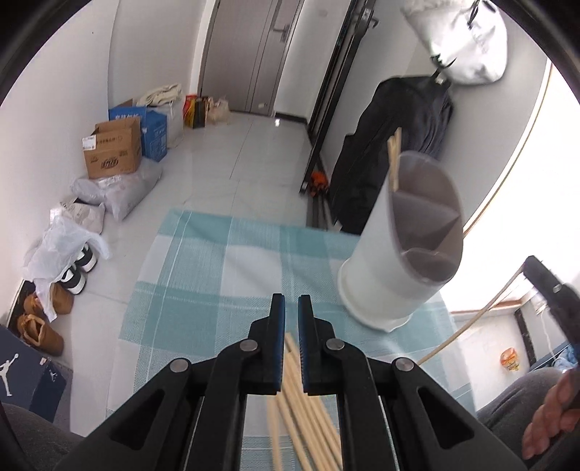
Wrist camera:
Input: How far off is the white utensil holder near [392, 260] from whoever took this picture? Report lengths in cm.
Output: 18 cm
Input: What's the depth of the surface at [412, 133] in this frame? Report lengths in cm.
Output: 35 cm
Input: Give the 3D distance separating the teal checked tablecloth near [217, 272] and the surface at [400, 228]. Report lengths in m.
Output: 0.20 m
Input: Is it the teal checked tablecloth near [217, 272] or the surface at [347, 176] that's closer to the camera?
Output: The teal checked tablecloth near [217, 272]
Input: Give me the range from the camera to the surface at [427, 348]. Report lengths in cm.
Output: 23 cm
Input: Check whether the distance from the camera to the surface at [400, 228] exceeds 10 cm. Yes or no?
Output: Yes
